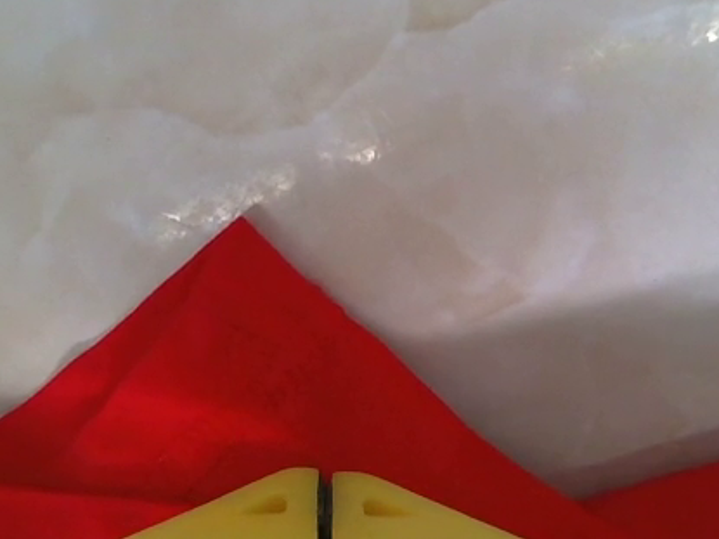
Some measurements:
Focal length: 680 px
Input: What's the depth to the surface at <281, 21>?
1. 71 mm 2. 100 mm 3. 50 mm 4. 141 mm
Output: 2.
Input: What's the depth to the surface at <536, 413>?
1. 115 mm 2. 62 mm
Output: 1.
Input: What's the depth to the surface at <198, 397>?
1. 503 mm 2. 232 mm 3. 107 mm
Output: 3.
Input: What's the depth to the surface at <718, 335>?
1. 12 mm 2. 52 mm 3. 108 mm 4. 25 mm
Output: 3.
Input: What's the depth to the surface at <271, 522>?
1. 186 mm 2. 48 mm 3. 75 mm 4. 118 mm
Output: 3.
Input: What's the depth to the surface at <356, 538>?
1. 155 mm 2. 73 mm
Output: 2.
